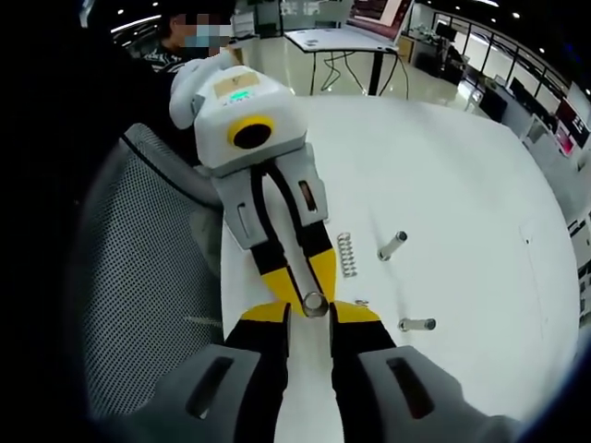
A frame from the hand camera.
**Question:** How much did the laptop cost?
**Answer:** I can't tell the laptop's price from a photo.

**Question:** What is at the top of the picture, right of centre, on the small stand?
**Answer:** It's an open laptop.

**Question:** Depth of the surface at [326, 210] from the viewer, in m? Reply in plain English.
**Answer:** Roughly 0.147 metres from the viewpoint.

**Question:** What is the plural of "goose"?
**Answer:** Geese.

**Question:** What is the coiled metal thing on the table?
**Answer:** A spring.

